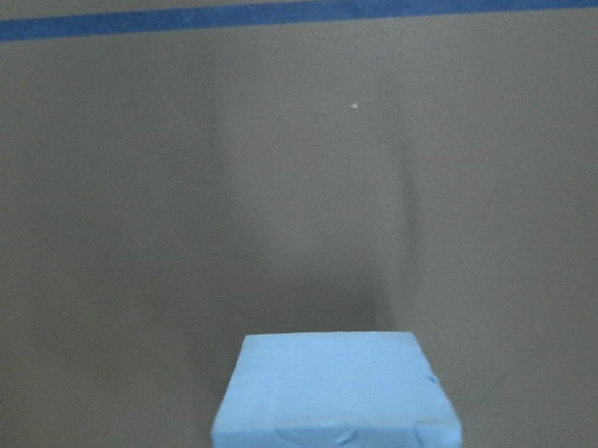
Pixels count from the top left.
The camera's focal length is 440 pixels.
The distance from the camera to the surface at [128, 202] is 0.193 meters.
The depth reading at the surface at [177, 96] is 0.196 meters.
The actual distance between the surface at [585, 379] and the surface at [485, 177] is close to 0.099 meters.
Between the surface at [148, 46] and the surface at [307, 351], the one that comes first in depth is the surface at [307, 351].
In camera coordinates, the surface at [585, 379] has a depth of 0.191 meters.
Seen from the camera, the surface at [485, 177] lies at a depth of 0.194 meters.
